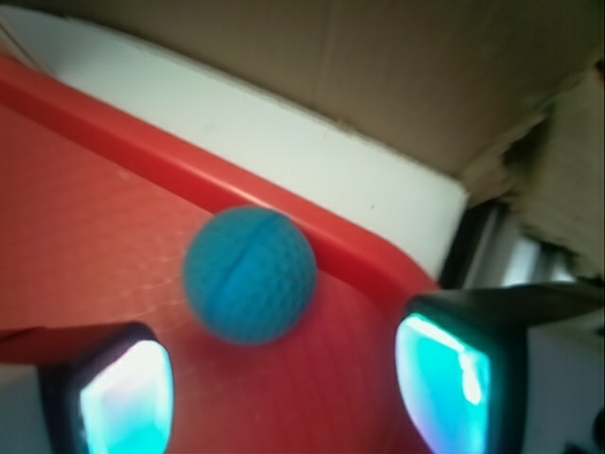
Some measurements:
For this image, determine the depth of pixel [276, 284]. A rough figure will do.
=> That's 9 cm.
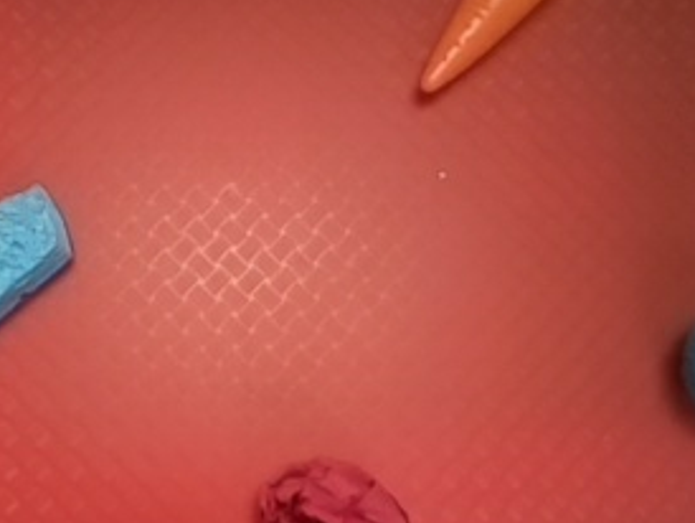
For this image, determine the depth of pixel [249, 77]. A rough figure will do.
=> That's 32 cm.
